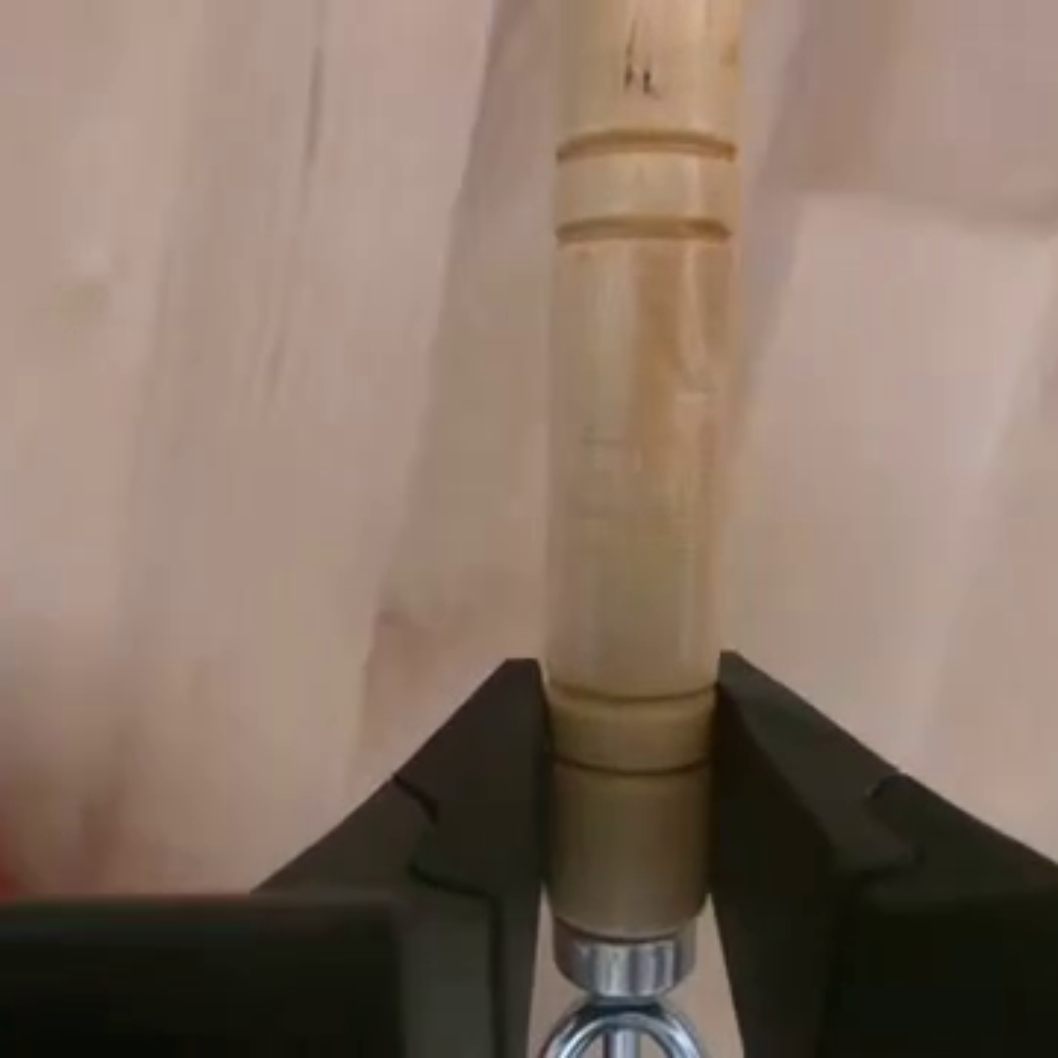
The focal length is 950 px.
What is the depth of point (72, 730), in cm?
16.5
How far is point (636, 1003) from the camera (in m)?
0.098
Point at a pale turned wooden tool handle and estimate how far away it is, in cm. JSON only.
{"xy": [653, 48], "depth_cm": 8.6}
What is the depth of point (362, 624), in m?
0.158
